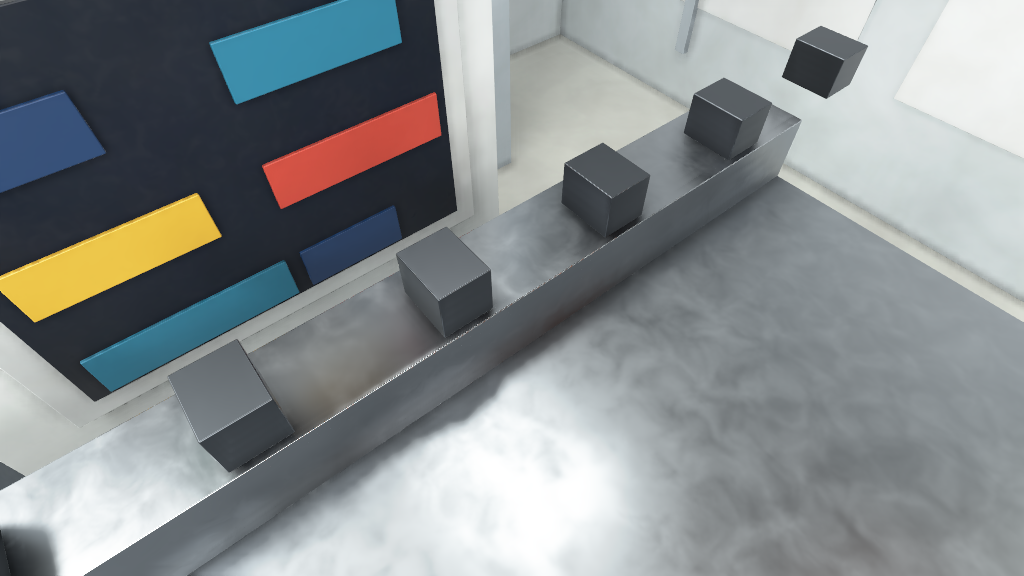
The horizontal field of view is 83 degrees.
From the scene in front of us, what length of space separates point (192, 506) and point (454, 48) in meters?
0.800

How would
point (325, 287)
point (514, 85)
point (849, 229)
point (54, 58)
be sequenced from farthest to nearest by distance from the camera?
point (514, 85)
point (325, 287)
point (849, 229)
point (54, 58)

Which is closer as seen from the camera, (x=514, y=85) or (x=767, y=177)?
(x=767, y=177)

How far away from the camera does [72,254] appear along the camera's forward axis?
2.630ft

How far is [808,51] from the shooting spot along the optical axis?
1.077 metres

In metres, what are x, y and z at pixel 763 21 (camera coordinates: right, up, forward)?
(0.980, 1.038, 2.257)

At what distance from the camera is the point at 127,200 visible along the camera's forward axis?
0.810 m

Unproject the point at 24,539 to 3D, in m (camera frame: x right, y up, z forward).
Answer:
(-0.506, -0.261, 0.601)

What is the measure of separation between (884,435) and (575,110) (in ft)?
7.340

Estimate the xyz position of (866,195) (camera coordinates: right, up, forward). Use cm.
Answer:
(139.4, 36.4, 227.7)

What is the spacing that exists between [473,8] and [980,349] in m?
1.000

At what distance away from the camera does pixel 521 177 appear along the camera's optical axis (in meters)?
2.460

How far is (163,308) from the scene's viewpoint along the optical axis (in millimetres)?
953

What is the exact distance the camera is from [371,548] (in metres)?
0.716

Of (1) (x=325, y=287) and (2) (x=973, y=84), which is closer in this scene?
(1) (x=325, y=287)

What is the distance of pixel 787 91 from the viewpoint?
2.326 metres

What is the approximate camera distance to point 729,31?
239.9 cm

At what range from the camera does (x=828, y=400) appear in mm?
839

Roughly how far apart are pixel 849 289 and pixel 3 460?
147.0 centimetres

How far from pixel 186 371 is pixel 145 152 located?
34.4 cm

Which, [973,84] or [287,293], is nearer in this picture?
[287,293]

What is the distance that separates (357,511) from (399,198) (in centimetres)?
60.8

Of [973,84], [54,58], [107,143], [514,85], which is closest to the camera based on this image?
[54,58]
